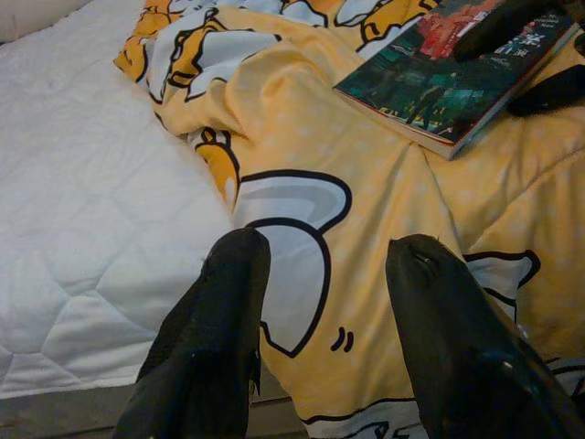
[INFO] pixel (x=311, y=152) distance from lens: 31.8 cm
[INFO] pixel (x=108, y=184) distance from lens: 48.5 cm
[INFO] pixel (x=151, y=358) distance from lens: 6.2 cm
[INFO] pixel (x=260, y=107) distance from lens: 36.0 cm
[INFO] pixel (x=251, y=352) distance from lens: 7.9 cm
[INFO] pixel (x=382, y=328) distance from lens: 29.1 cm
